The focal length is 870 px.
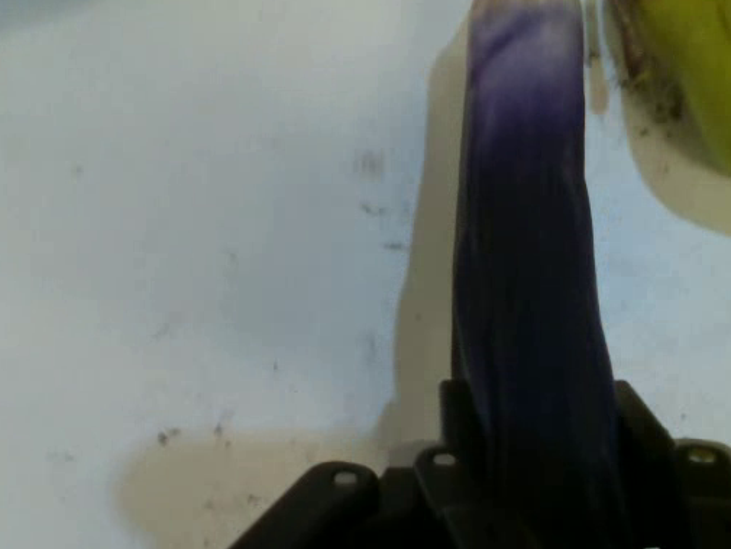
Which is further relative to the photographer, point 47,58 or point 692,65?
point 47,58

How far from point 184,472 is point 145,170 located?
0.090m

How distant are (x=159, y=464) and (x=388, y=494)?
0.137 meters

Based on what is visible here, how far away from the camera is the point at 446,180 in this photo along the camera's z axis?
0.852ft

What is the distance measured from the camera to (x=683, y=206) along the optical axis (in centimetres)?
25.6

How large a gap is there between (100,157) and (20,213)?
0.094 ft

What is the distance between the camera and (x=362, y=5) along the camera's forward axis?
0.869 feet

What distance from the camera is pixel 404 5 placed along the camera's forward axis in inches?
10.41

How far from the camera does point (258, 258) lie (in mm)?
260

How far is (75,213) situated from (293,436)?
9.3cm

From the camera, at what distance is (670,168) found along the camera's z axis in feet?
0.843

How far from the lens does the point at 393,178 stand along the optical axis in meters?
0.260

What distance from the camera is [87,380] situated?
0.259 m

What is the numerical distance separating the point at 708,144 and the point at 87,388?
196 mm

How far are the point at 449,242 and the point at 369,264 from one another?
0.024m

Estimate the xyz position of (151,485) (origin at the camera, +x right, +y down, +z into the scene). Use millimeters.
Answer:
(-62, 61, 256)

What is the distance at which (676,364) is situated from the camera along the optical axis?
0.830 ft

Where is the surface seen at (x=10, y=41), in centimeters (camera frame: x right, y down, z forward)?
(-10.7, -7.0, 26.8)

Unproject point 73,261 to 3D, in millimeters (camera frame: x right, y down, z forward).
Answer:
(-87, -4, 262)
